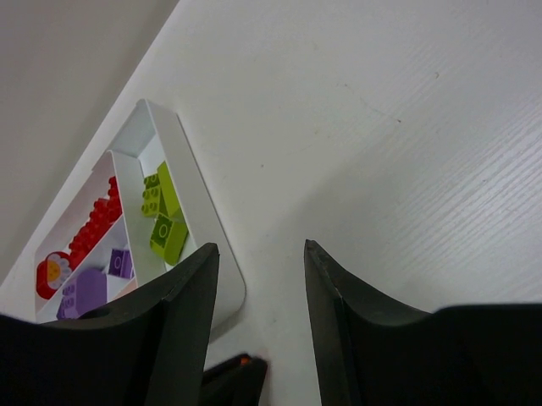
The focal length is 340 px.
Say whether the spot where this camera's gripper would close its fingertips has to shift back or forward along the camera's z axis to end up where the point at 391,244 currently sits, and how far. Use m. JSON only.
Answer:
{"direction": "forward", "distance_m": 0.072}

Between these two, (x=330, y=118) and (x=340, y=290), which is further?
(x=330, y=118)

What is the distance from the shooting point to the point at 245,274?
29.4cm

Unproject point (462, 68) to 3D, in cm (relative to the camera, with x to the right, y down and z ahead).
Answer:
(12.3, -8.9, 21.5)

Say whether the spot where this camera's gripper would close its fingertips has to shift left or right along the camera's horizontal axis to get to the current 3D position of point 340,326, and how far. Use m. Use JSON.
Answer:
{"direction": "right", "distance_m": 0.020}

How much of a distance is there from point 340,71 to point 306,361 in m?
0.23

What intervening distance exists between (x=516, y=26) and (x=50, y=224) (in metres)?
0.70

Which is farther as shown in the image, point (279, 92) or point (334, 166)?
point (279, 92)

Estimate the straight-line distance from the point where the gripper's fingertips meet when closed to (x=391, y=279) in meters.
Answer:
0.11

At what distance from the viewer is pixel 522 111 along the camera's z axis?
0.19 m

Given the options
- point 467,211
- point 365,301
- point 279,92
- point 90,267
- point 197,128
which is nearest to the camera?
point 365,301

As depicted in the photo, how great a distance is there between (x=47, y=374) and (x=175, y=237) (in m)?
0.30

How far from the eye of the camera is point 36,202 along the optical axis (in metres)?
0.63

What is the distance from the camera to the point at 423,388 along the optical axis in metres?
0.04

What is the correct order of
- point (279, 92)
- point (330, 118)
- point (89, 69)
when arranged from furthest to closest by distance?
point (89, 69)
point (279, 92)
point (330, 118)

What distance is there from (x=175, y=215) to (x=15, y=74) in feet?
1.16

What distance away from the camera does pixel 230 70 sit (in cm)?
36.4

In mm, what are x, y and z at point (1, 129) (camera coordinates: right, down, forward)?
(-416, -116, 507)

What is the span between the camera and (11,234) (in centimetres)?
66.4

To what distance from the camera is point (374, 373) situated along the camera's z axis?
0.187 ft

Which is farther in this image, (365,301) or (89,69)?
(89,69)

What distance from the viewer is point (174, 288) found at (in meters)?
0.09

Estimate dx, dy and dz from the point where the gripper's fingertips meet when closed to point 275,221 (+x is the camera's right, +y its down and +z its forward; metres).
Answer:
(0.008, -0.006, 0.136)

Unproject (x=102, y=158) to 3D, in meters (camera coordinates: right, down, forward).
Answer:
(-0.217, -0.060, 0.423)

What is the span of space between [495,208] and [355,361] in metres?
0.17

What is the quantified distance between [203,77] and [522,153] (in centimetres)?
32.7

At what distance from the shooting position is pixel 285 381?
0.25 metres
